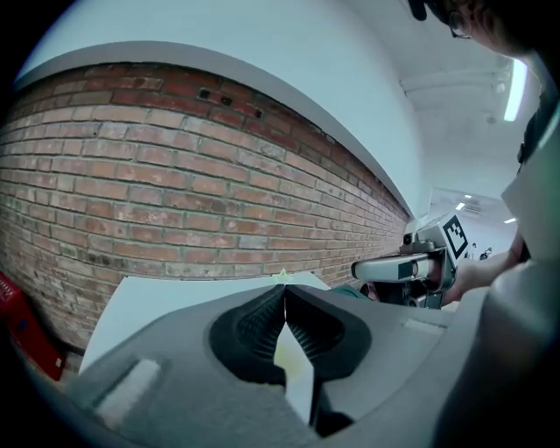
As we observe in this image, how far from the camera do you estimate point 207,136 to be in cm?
33.6

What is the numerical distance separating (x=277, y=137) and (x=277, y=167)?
0.379 ft

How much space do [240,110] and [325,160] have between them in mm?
426

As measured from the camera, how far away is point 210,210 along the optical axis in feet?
1.30

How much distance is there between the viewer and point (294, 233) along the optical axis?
592 millimetres

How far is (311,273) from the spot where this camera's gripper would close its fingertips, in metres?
0.64

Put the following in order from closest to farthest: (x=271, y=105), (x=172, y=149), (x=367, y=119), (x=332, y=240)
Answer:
(x=172, y=149) → (x=271, y=105) → (x=367, y=119) → (x=332, y=240)

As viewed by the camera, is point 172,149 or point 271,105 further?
point 271,105

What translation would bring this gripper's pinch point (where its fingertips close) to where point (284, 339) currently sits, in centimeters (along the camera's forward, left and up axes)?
(17.1, -0.1, -25.3)

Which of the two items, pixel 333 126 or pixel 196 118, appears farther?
pixel 333 126

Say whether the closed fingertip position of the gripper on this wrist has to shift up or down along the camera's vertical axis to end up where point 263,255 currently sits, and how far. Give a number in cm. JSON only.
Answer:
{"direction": "down", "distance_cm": 8.1}

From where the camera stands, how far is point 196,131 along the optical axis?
0.32 metres

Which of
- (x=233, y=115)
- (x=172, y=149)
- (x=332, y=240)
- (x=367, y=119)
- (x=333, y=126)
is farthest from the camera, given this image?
(x=332, y=240)

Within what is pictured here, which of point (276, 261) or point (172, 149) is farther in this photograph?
point (276, 261)

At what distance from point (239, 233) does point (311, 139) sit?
0.50 meters

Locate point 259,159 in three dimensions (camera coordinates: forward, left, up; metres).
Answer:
(0.437, 0.077, 0.223)

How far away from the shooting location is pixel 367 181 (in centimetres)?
83.3

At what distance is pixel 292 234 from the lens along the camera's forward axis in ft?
1.93

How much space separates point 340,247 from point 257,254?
0.58m

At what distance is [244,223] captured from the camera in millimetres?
464

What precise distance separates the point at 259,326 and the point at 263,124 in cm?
54.2

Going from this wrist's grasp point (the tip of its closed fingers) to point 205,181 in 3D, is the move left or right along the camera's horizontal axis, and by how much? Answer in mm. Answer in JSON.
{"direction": "left", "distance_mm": 244}

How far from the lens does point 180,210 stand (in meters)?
0.35

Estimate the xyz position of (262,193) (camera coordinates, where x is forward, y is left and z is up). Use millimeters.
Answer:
(473, 70, 106)

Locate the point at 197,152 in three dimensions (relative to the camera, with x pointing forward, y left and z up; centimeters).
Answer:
(33.4, 25.4, 21.3)

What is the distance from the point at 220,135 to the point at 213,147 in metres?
0.05

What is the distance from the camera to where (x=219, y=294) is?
0.39 meters
